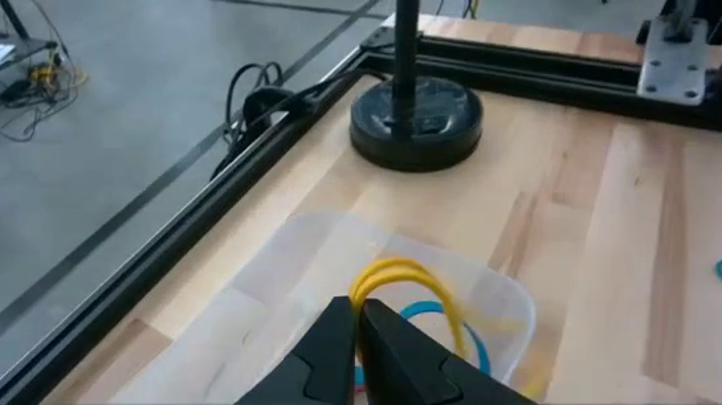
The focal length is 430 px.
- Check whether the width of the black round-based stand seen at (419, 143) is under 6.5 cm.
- No.
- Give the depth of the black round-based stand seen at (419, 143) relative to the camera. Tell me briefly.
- The black round-based stand seen at (419, 143) is at a depth of 0.375 m.
